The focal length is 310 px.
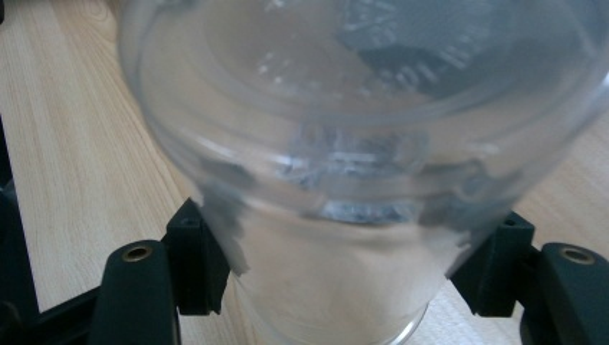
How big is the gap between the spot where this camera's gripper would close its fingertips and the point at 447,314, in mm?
88

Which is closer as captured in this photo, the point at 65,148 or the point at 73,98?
the point at 65,148

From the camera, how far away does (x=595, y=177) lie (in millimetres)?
173

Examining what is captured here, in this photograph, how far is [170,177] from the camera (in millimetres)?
197

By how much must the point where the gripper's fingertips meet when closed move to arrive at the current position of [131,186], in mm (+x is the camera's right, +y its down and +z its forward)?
(-117, 2, 83)

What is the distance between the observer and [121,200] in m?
0.19

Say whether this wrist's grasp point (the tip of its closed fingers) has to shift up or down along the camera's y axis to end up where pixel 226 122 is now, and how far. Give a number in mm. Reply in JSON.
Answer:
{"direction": "up", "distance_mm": 40}

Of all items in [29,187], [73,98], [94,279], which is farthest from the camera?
[73,98]

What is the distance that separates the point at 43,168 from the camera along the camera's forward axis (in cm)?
20.7

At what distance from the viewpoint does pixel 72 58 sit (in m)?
0.26

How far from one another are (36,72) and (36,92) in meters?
0.03

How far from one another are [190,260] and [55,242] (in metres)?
0.16

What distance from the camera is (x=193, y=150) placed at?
0.21m

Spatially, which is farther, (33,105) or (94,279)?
(33,105)

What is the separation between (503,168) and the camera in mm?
192

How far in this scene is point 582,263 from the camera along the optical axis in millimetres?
61

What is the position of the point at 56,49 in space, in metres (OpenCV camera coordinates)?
(-0.215, -0.107, 0.270)

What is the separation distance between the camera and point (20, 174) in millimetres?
207

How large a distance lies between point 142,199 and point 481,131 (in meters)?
0.22

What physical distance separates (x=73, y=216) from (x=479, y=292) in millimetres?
215

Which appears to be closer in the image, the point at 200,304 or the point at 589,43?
the point at 200,304

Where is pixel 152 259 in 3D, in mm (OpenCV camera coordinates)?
(-31, 18, 63)

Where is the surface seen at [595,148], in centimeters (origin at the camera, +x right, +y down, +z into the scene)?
(17.1, -1.4, 18.2)

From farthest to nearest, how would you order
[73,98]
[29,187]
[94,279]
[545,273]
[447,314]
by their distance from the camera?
[73,98] > [29,187] > [94,279] > [447,314] > [545,273]

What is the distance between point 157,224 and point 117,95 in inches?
4.67

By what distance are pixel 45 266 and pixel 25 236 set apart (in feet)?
0.09

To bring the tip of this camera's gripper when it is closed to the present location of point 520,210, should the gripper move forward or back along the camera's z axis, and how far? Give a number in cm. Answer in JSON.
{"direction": "forward", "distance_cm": 5.5}
